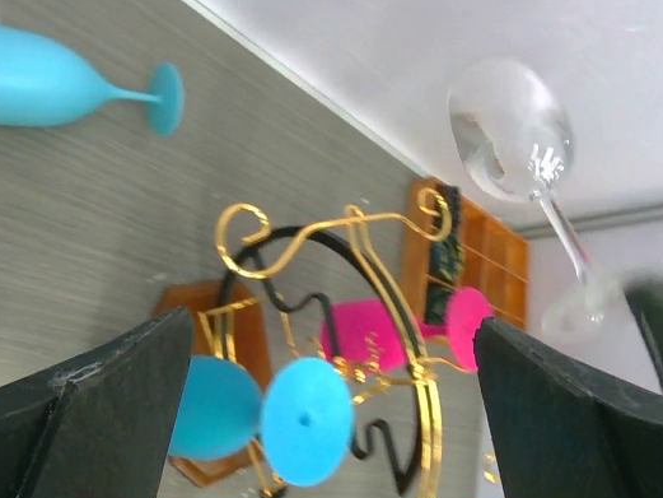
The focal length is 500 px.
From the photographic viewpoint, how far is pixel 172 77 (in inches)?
21.53

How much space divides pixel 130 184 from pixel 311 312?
28.0 centimetres

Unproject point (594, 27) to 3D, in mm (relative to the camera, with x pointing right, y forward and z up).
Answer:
(304, 571, 256)

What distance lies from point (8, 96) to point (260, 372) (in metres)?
0.371

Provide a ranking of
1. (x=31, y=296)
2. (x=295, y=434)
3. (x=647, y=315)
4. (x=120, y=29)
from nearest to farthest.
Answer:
(x=647, y=315) → (x=295, y=434) → (x=31, y=296) → (x=120, y=29)

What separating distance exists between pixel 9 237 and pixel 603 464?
49.8 centimetres

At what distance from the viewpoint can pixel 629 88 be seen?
64.6cm

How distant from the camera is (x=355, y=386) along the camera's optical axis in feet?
2.321

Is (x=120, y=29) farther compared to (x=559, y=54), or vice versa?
(x=559, y=54)

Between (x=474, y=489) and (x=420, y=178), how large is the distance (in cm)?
56.6

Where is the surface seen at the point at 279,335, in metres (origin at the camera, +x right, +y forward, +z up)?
(-0.066, 0.629, -0.110)

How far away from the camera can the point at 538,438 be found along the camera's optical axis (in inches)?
3.94

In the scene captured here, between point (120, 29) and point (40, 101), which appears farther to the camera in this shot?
point (120, 29)

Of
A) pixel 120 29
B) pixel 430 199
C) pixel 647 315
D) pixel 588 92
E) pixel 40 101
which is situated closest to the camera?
pixel 647 315

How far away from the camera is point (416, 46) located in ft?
2.113

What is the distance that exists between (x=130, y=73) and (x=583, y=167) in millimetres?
702

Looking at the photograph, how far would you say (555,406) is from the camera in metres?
0.093

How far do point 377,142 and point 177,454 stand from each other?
23.28 inches

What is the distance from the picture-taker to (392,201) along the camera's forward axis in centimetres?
82.2

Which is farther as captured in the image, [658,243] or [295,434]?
[658,243]

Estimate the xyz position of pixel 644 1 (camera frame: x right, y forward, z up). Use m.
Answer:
(0.337, 0.532, 0.266)

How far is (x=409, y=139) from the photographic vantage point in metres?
0.834

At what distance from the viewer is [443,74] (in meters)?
0.684
